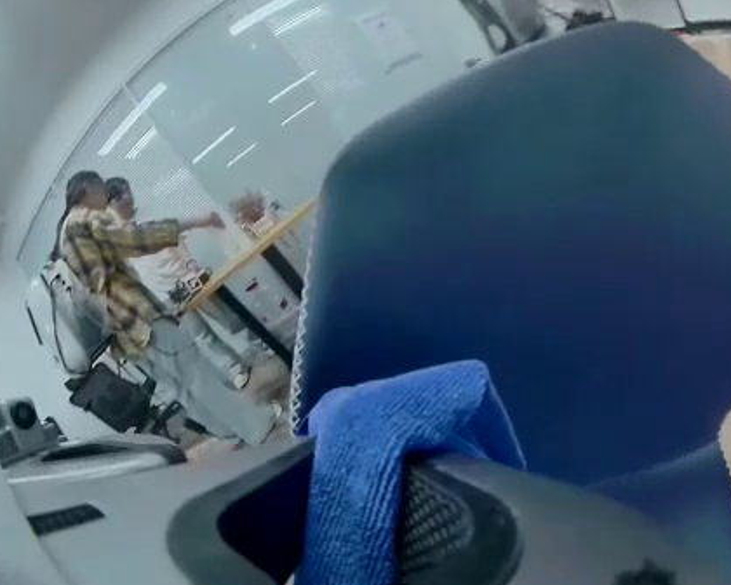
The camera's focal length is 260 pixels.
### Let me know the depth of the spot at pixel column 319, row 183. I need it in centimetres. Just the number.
186.8

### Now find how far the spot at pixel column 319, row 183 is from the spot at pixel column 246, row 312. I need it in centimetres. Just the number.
108.3

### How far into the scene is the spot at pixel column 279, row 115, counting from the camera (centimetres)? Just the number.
162.2

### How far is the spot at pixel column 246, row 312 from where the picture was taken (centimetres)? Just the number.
145.9

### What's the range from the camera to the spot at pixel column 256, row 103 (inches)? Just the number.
61.2

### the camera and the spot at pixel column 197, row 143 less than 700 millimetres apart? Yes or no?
No

